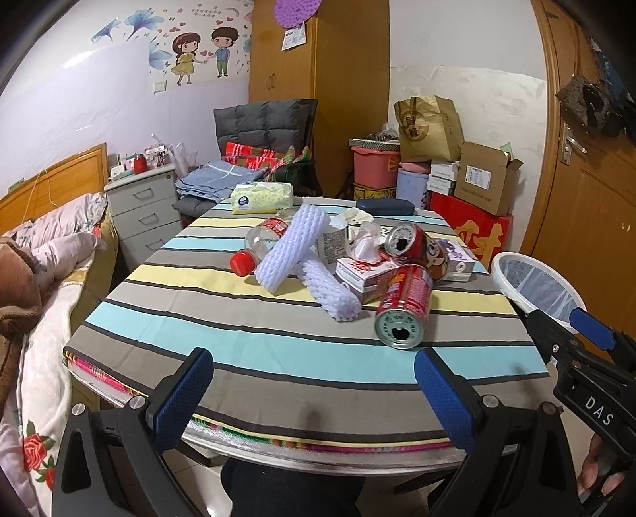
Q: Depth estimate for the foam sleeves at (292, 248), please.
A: The foam sleeves at (292, 248) sits about 27.2 cm away.
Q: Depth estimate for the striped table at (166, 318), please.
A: The striped table at (166, 318) sits about 23.6 cm away.
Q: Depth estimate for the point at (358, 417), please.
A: The point at (358, 417) sits about 15.9 cm away.
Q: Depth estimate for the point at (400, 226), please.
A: The point at (400, 226) sits about 28.1 cm away.
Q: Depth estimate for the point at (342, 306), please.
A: The point at (342, 306) sits about 23.5 cm away.
